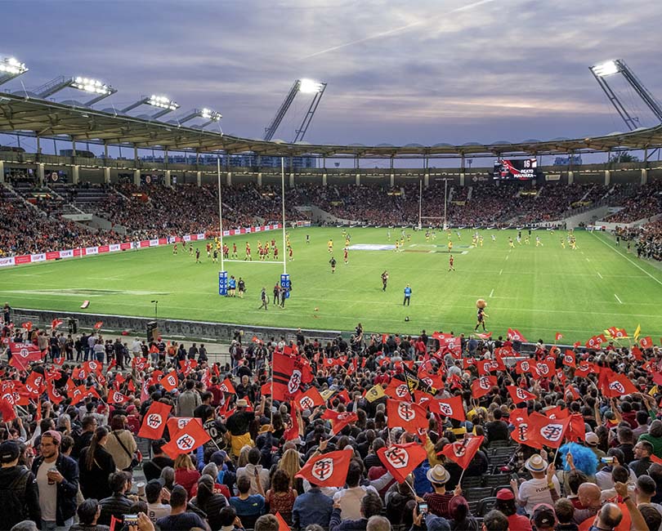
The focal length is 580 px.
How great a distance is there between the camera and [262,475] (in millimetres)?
7148

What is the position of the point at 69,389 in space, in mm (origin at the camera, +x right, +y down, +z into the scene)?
(-6287, 2972, 13852)

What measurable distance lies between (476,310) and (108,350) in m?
18.8

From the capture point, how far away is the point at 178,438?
7.88 m

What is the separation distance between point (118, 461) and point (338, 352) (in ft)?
47.1

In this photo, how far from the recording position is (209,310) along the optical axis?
31672mm

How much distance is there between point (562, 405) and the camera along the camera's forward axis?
10.9 m

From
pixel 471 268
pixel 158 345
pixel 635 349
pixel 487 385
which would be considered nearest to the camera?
pixel 487 385

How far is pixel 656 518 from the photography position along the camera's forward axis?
5.24m

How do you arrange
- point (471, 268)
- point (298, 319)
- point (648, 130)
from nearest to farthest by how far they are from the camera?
point (298, 319) → point (471, 268) → point (648, 130)

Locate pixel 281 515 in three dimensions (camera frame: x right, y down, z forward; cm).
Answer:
(-56, 282, 650)

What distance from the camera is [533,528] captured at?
5.62 meters

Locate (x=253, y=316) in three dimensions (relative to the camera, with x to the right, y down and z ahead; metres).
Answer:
(-4.08, 2.70, 30.50)

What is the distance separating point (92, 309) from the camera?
105ft

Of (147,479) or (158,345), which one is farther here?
(158,345)

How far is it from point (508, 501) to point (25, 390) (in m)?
11.9

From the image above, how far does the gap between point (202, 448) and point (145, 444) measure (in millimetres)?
2895

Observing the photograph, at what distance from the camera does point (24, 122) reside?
5806 centimetres

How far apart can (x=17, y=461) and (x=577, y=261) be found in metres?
49.2

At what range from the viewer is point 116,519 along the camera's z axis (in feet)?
19.2

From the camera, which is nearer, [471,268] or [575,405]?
[575,405]

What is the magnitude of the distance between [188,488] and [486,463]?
4.03 m
